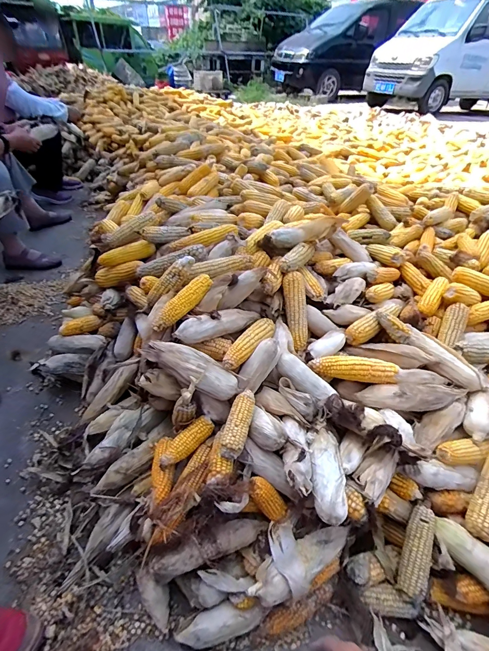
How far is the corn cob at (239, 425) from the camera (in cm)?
60.8
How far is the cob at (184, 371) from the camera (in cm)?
64.9
